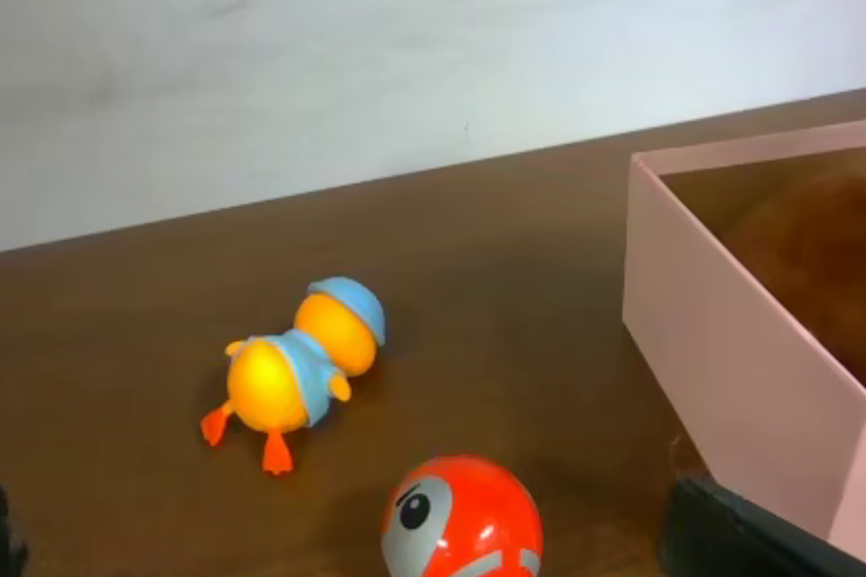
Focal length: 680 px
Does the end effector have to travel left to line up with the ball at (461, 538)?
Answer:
no
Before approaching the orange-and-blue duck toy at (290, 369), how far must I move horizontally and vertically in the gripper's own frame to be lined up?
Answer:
2.8 centimetres left, 11.7 centimetres down
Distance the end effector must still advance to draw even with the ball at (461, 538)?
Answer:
approx. 9.3 centimetres
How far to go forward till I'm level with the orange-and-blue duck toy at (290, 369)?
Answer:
approx. 21.0 centimetres
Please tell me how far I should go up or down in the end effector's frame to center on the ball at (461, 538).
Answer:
10.5 centimetres down
